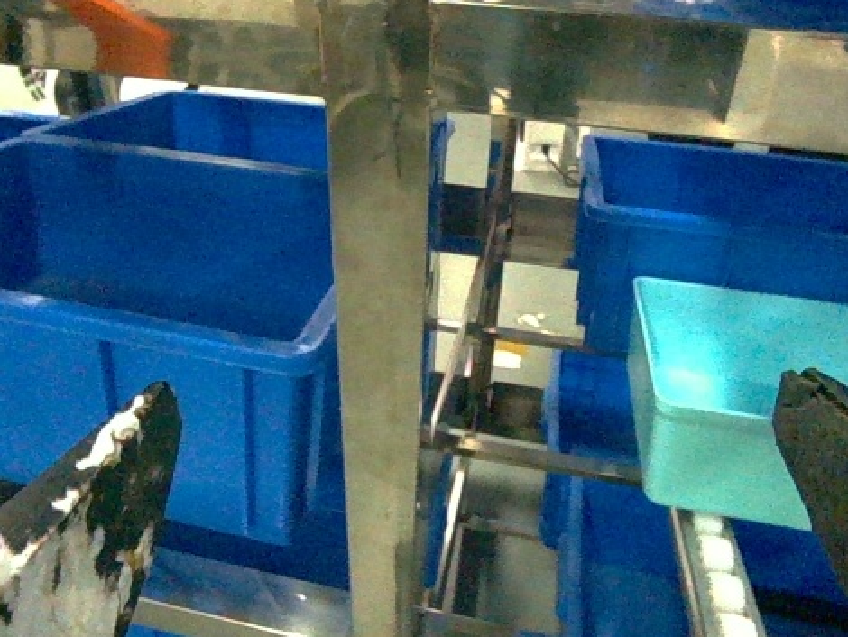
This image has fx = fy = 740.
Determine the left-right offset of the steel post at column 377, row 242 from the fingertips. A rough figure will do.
The left/right displacement of the steel post at column 377, row 242 relative to the tool tip is 2 centimetres left.

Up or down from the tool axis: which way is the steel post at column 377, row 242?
In the end effector's frame, the vertical direction toward the steel post at column 377, row 242 is down.

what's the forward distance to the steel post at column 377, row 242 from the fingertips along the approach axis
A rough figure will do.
For the fingertips to be even with the steel post at column 377, row 242, the arm must advance 17 centimetres.

